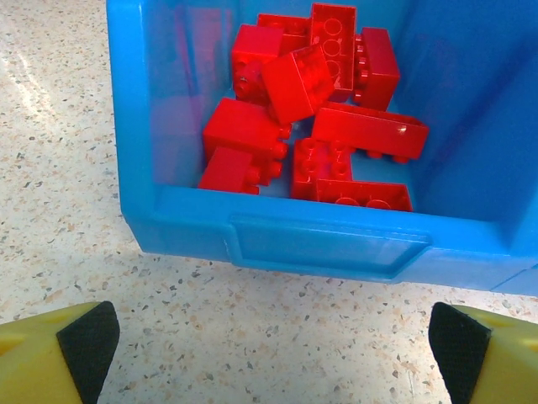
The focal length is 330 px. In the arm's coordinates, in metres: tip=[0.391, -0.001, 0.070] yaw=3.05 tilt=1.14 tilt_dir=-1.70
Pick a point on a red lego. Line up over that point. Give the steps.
Red lego: at (298, 80)
Going straight down, the gripper lands at: (262, 366)
Error right in the image ≈ 0.012 m
Error up in the image ≈ 0.119 m
Image right, in the arm's axes = (cos(yaw), sin(yaw)) = (cos(3.05), sin(3.05)) = (-0.996, 0.091)
Image up, in the arm's axes = (-sin(yaw), cos(yaw)) = (-0.091, -0.996)
Move = error right × image right + error up × image up = 0.012 × (-0.996, 0.091) + 0.119 × (-0.091, -0.996) = (-0.023, -0.117) m
Target = tip + move = (0.391, -0.001) + (-0.023, -0.117) = (0.368, -0.118) m
Distance to move = √((-0.023)² + (-0.117)²) = 0.119 m
Lined up to begin with (within 0.02 m)? 0.119 ≥ 0.02, so no
